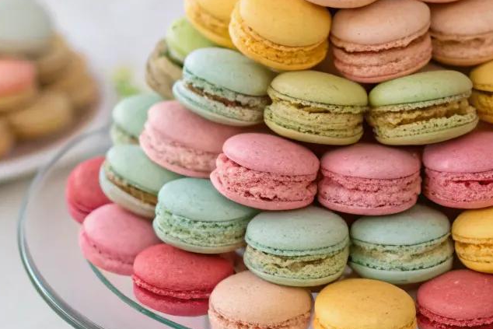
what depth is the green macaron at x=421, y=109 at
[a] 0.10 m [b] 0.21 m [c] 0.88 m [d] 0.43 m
c
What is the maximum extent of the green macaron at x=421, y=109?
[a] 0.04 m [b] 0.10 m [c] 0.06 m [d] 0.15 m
a
